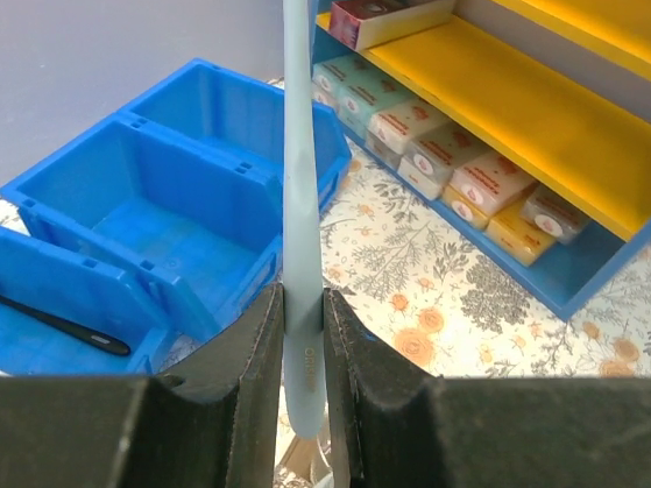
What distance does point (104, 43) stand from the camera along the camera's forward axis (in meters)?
0.56

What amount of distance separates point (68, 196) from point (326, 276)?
29.2 cm

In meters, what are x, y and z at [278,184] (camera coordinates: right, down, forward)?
(-0.048, -0.061, 0.468)

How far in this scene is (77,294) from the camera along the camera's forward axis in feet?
1.32

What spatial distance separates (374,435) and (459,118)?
52.7cm

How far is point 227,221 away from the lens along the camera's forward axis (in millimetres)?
517

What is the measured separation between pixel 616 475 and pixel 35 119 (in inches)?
25.91

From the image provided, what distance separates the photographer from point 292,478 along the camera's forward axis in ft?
1.19

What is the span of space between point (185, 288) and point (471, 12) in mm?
586

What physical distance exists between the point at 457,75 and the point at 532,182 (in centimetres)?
16.5

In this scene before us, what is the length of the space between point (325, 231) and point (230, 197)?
13.7cm

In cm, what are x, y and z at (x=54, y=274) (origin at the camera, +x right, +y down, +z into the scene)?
(-23.8, 2.7, 38.9)

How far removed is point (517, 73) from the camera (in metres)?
0.60

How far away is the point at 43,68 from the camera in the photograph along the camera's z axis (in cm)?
51.8

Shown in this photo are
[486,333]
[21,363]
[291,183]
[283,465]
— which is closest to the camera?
[291,183]

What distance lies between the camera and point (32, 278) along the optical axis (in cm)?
41.0

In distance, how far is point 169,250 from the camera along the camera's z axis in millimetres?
520

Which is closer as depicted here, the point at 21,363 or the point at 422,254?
the point at 21,363

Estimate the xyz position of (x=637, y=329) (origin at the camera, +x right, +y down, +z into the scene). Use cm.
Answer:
(36.1, 9.8, 53.8)

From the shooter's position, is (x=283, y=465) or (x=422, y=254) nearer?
(x=283, y=465)

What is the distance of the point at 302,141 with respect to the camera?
0.12 metres

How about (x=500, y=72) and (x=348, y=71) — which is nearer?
(x=500, y=72)

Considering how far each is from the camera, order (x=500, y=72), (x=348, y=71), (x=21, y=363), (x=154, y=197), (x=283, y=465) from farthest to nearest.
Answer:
(x=348, y=71), (x=500, y=72), (x=154, y=197), (x=21, y=363), (x=283, y=465)
